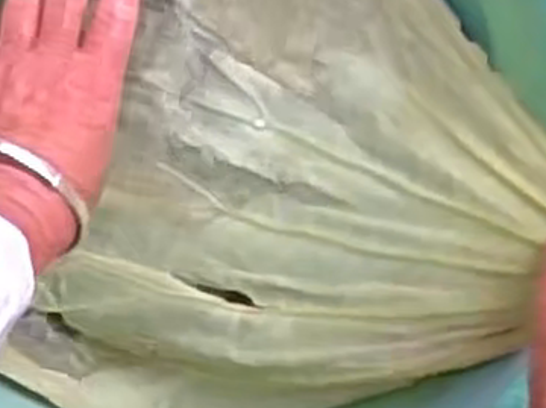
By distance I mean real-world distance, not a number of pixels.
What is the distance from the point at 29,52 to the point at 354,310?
187 millimetres

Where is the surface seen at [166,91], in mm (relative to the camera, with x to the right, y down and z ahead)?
(-52, -55, 562)

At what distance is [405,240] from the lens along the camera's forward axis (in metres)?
0.53

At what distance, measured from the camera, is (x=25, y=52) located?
47.9 centimetres

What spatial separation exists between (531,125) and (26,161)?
238 millimetres

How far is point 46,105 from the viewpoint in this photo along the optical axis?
1.531 ft

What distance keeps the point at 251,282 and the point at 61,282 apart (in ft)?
0.30

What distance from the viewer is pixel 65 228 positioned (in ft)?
1.49

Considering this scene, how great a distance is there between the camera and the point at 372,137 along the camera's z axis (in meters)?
0.56

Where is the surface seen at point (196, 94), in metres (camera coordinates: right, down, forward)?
(-0.038, -0.054, 0.564)

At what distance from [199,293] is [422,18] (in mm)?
174

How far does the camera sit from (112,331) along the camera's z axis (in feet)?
1.79

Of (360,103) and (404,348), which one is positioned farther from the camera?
(360,103)

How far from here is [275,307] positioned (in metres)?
0.55

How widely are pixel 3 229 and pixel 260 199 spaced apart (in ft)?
0.63

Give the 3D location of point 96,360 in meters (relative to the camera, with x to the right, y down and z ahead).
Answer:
(-0.086, 0.076, 0.553)

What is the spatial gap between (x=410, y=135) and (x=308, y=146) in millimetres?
48

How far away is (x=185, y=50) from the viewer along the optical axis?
0.56 metres

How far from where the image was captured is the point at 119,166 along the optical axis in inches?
21.99
